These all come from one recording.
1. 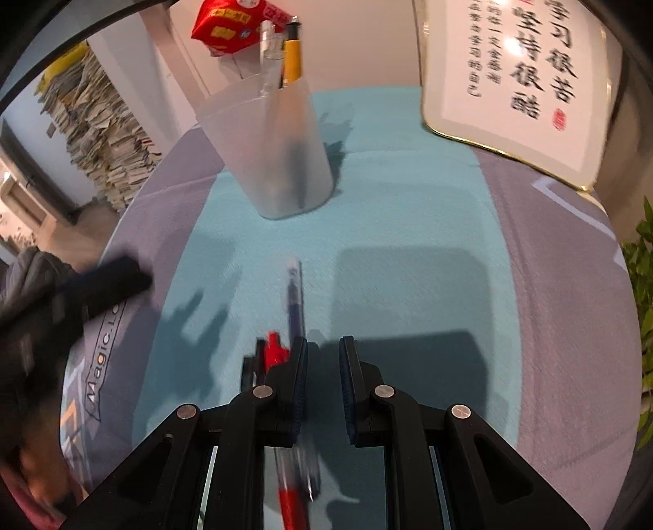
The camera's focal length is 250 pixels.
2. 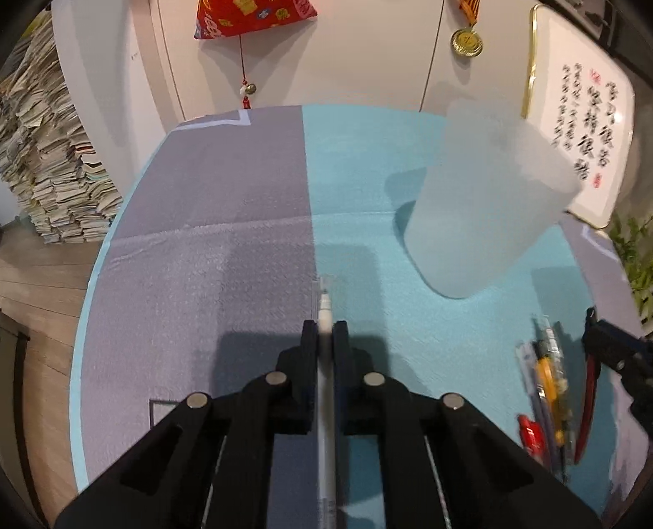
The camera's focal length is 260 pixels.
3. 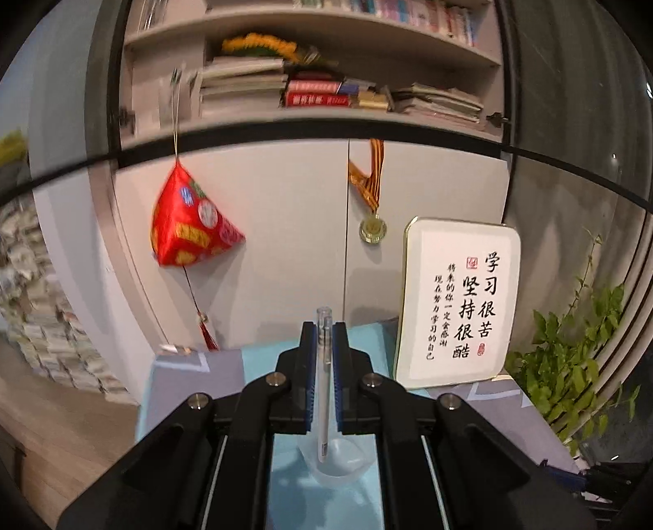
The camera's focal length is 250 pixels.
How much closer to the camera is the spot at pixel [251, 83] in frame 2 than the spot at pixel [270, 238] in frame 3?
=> 0.226 m
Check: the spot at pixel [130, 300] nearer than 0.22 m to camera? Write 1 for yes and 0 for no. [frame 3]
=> 0
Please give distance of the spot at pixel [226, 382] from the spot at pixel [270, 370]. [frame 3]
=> approx. 0.071 m
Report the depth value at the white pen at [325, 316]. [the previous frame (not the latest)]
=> approx. 0.126 m
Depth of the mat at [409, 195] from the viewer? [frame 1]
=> approx. 0.170 m
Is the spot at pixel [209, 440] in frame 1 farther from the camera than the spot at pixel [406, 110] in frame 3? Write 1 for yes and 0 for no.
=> 0
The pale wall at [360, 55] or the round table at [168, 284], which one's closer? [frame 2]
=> the round table
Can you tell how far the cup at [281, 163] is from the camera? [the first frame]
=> approx. 0.140 m
